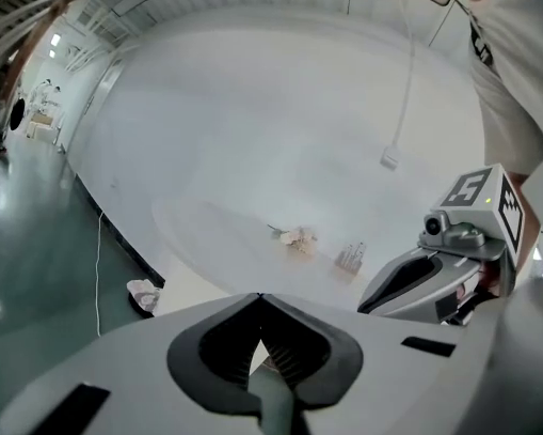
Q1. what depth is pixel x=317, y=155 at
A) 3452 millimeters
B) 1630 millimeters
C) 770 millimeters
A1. C)

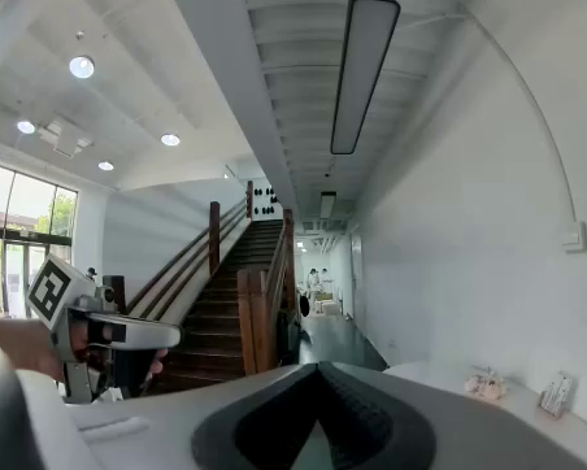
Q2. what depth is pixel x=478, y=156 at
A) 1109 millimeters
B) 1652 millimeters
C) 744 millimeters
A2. C)

